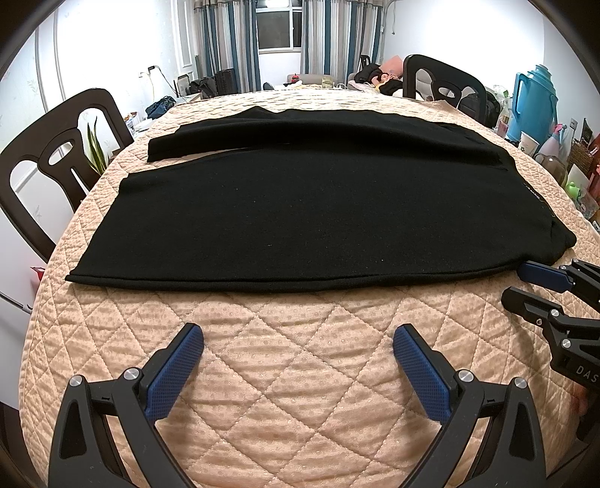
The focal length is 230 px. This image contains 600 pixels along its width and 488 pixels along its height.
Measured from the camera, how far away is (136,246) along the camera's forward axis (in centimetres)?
14.8

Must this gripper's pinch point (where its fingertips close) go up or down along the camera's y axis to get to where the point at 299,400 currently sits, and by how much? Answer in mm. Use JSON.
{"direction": "down", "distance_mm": 30}

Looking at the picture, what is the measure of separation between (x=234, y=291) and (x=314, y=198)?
0.095 metres

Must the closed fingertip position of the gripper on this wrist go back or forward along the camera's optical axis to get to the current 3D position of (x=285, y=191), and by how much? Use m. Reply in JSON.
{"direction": "forward", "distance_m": 0.050}

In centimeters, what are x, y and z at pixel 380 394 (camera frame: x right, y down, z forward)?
(4.0, 6.5, 9.1)

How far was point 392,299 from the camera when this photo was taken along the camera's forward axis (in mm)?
123

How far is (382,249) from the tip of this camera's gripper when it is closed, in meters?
0.070

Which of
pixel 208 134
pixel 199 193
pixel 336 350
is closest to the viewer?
pixel 336 350

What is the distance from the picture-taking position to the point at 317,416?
86mm

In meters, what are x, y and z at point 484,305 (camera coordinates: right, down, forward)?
(0.128, 0.032, 0.116)

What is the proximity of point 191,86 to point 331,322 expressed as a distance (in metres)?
3.747

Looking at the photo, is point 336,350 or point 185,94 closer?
point 336,350

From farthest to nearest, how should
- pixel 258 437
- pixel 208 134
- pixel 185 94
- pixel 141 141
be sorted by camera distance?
pixel 185 94
pixel 141 141
pixel 208 134
pixel 258 437

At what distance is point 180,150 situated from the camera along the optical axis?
0.238 m

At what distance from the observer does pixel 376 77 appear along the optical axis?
91.38 inches

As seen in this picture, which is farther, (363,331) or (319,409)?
(363,331)

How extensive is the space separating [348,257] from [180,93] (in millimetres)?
3507

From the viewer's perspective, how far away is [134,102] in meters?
1.352

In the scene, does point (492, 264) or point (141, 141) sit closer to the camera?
point (492, 264)

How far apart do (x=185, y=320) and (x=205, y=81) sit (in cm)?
375.0

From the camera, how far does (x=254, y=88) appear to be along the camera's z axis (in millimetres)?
3173

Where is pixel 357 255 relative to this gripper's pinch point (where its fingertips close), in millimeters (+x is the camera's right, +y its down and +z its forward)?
(38, -37, 8)

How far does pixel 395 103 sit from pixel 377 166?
415 mm

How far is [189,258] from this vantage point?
5.50 inches

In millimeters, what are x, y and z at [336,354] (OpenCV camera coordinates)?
(20, 47, 105)

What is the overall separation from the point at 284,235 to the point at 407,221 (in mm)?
93

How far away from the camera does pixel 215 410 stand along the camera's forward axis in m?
0.086
